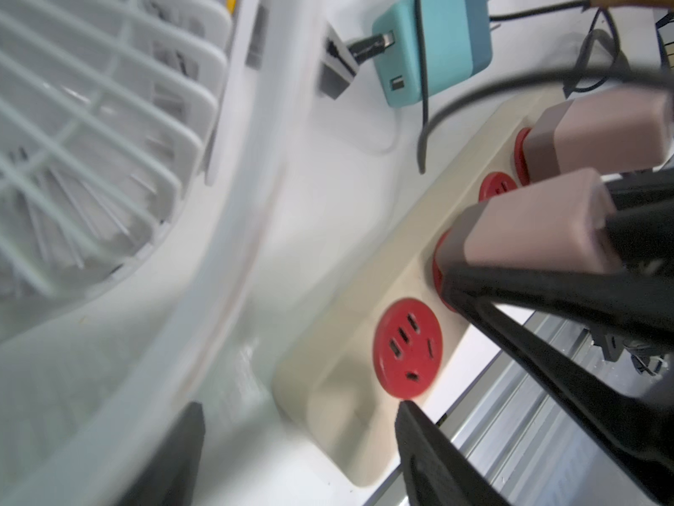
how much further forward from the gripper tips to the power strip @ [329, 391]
Close to 0.008 meters.

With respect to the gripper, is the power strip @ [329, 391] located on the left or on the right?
I'd say right.

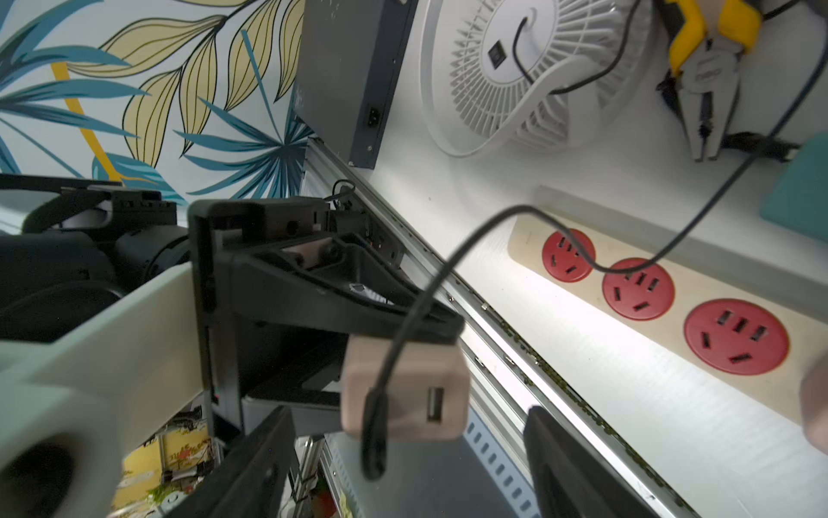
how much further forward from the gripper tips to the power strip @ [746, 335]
Close to 0.055 meters.

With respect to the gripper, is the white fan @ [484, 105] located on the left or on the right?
I'd say right.

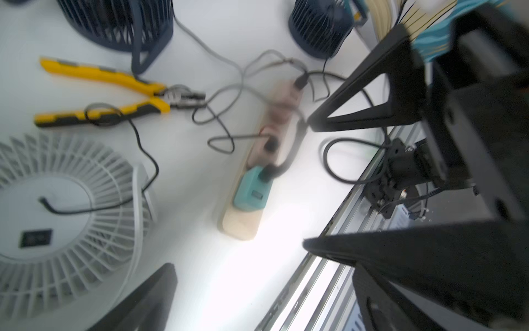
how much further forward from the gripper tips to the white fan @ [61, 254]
Close to 0.029 meters.

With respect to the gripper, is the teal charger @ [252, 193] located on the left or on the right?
I'd say left.

